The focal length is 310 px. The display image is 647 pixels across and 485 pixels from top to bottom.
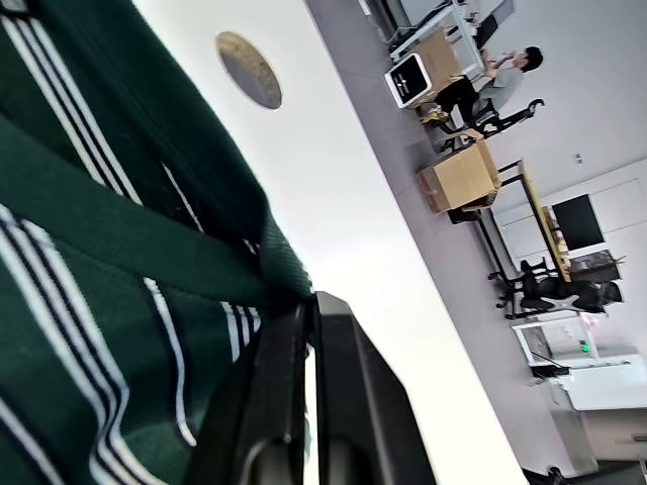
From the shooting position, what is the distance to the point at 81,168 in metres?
0.110

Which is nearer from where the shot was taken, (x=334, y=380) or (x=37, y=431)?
(x=334, y=380)

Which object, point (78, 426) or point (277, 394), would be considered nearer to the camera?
point (277, 394)

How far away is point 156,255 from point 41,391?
2.12 inches

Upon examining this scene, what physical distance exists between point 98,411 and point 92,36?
134mm

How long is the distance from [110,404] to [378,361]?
9.0 centimetres

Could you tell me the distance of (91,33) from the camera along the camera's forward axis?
113mm

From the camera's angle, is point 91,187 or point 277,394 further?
point 91,187

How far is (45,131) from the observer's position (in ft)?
0.357

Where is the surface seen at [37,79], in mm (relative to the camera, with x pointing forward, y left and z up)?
(110, 103, 69)

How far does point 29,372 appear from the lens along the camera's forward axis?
0.091 meters

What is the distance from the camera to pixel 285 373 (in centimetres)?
6.4

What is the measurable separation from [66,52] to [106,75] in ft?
0.058

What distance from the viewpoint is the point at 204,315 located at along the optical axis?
98 mm

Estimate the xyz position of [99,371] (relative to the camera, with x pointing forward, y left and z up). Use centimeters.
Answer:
(9.8, 7.1, -3.4)

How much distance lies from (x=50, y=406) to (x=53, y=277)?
0.040 meters

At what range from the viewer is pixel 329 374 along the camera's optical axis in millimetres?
63

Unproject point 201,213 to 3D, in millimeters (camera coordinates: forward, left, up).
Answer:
(112, 43, 19)

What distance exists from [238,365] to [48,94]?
126 mm

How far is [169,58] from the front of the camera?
111 millimetres

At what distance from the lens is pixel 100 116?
4.60 inches
